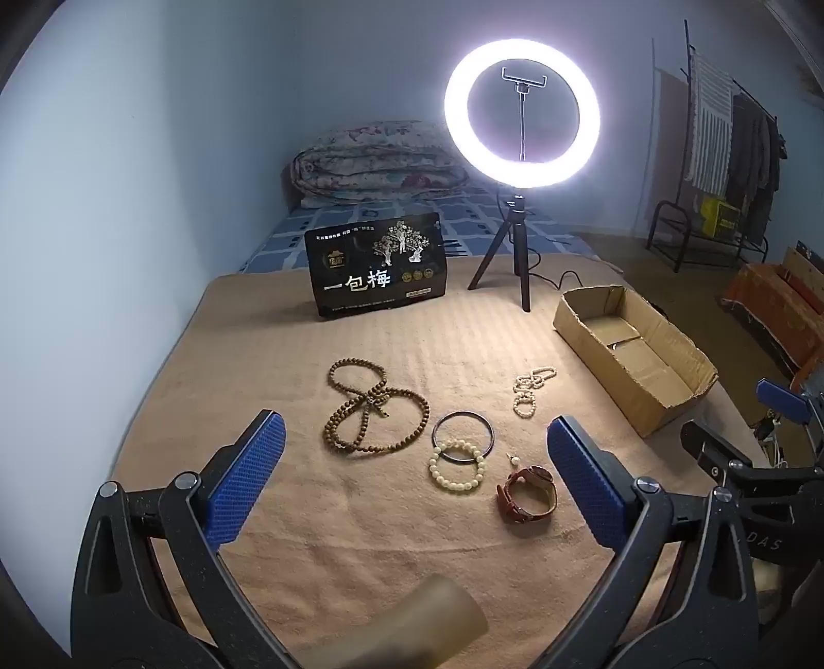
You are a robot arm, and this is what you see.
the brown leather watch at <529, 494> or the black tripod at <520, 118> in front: The brown leather watch.
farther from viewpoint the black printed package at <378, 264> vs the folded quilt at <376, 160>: The folded quilt.
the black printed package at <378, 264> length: 23.7 cm.
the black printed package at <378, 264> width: 15.3 cm.
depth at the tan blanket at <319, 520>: 26.3 cm.
